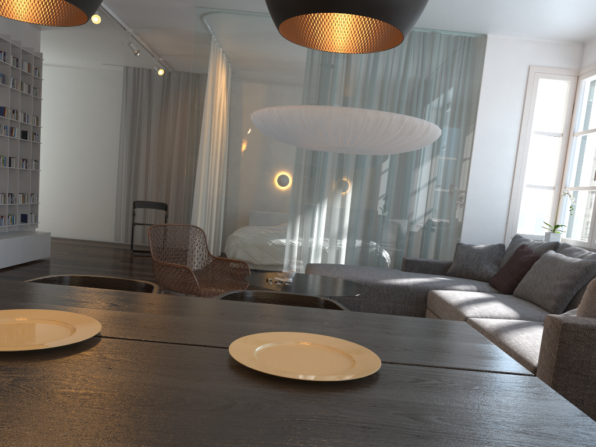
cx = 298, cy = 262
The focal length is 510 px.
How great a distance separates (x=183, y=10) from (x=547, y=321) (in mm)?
4631

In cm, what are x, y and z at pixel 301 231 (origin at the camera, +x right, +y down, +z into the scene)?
(3, -31, 530)

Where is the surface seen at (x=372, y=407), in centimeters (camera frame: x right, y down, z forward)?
(14, 27, 96)

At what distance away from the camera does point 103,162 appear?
27.8 ft

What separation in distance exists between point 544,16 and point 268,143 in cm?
270

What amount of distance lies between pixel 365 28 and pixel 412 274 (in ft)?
11.9

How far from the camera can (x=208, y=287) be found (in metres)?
4.49

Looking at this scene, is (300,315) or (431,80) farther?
(431,80)

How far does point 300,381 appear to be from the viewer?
106 cm

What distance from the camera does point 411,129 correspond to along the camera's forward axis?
3.48 metres

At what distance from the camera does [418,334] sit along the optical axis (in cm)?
155

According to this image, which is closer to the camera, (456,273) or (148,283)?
(148,283)

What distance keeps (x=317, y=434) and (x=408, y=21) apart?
826mm

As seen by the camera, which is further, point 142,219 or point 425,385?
point 142,219

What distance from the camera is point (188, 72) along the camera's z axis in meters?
7.94

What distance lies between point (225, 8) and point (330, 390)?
4870 millimetres

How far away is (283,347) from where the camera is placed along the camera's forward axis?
1.28 metres

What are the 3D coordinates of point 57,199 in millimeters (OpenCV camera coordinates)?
(-3985, -1034, 8544)

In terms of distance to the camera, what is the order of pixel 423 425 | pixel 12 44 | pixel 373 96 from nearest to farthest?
pixel 423 425 → pixel 373 96 → pixel 12 44

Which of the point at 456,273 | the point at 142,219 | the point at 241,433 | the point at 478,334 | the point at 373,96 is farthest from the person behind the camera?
the point at 142,219

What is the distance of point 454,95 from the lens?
201 inches

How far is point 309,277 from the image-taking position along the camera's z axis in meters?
3.76

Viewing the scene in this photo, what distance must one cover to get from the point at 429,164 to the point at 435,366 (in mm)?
4253
